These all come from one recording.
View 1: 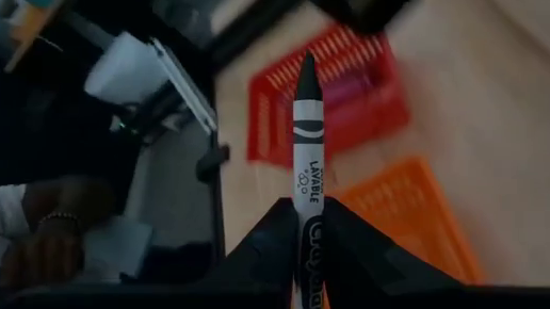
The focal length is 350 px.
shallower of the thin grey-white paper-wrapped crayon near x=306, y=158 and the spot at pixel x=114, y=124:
the thin grey-white paper-wrapped crayon near x=306, y=158
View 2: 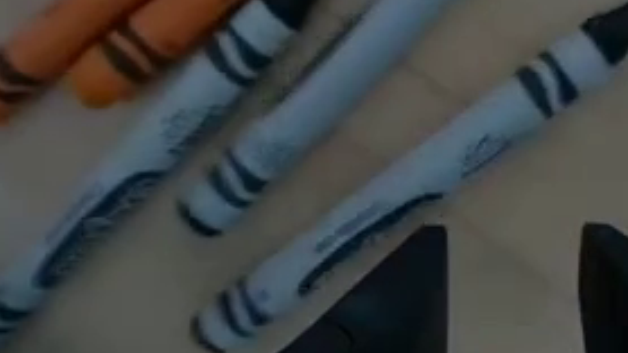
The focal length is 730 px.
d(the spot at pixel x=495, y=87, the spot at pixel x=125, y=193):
61 millimetres
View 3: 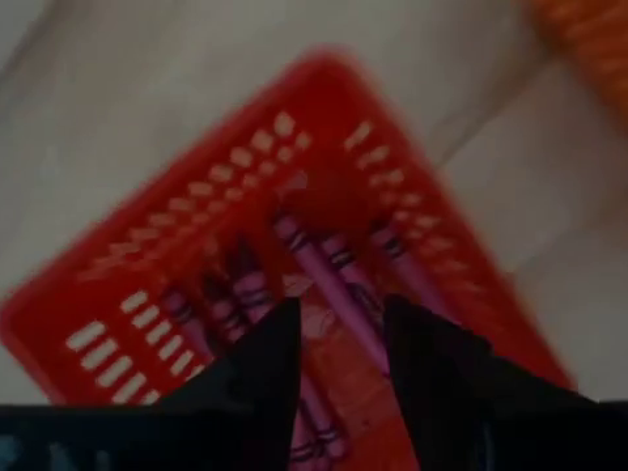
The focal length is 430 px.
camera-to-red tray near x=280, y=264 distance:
153 millimetres
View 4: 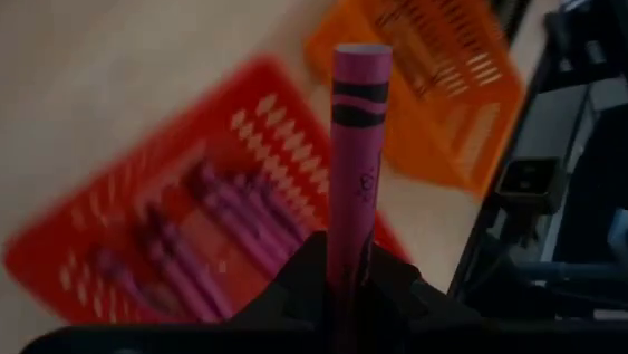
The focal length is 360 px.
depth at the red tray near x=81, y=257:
151 millimetres
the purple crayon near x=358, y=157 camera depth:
62 millimetres
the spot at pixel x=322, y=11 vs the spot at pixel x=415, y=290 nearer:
the spot at pixel x=415, y=290
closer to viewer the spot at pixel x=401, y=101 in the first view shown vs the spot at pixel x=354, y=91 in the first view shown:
the spot at pixel x=401, y=101 in the first view shown
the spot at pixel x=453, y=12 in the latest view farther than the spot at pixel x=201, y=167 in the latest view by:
69 millimetres
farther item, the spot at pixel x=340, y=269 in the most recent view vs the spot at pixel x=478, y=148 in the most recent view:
the spot at pixel x=478, y=148 in the most recent view
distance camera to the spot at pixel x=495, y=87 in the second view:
111 millimetres
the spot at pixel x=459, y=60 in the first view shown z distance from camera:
283 millimetres
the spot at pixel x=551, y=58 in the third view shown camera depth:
139 millimetres
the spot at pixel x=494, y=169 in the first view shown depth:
234 millimetres
